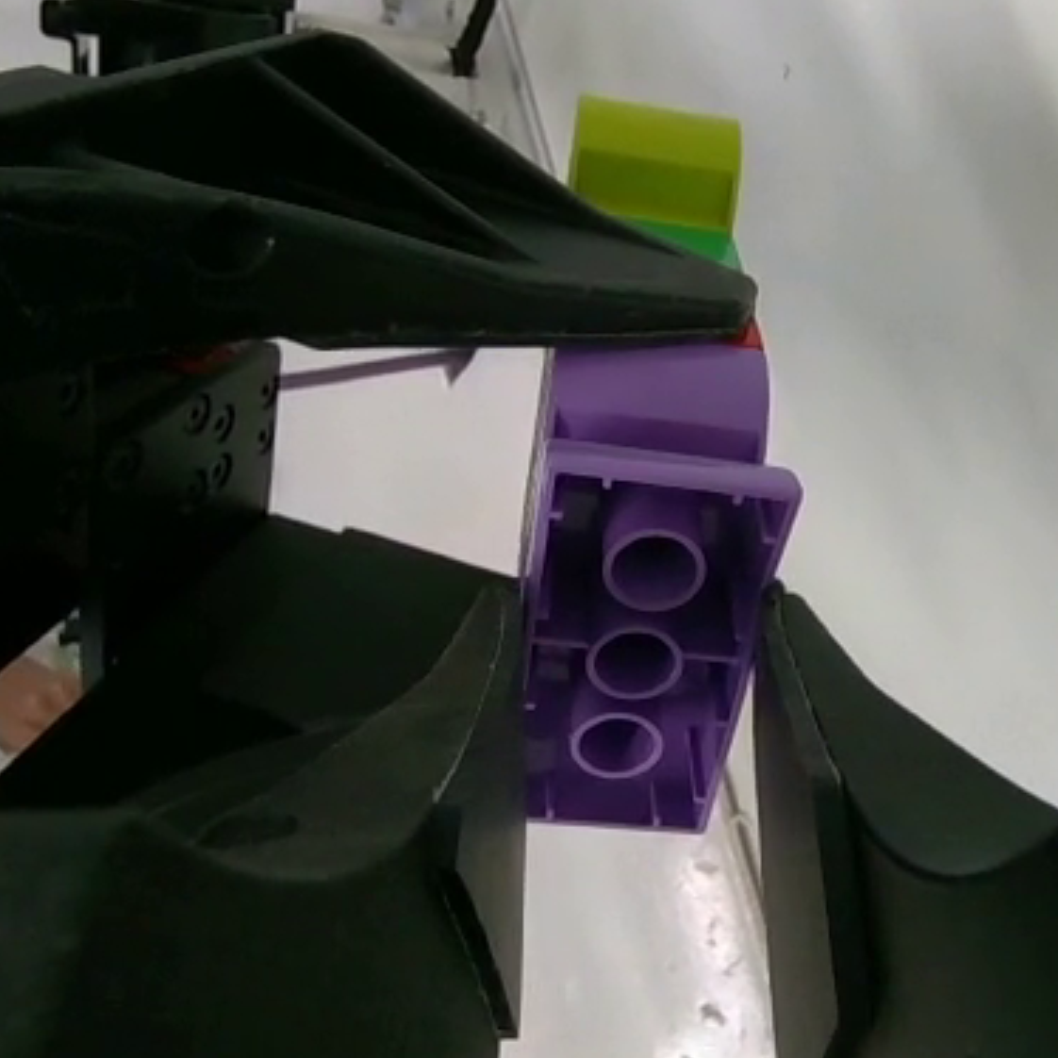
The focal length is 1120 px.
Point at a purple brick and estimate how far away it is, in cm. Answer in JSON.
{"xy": [663, 519], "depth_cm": 13.9}
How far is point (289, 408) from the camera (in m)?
0.796
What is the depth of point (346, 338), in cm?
13.8
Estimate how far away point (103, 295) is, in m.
0.116
